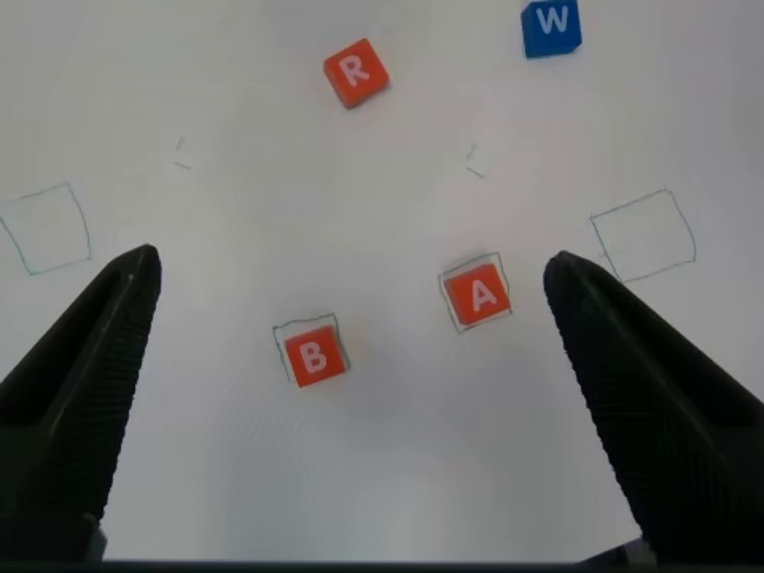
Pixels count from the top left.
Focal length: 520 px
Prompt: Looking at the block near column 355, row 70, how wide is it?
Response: Around 3.1 centimetres

